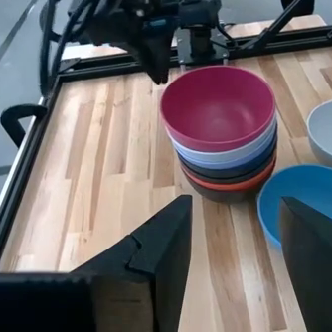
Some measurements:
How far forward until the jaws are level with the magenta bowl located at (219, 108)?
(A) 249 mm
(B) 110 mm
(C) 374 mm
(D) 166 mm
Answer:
(C)
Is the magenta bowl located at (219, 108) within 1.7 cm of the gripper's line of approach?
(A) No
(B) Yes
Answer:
(A)
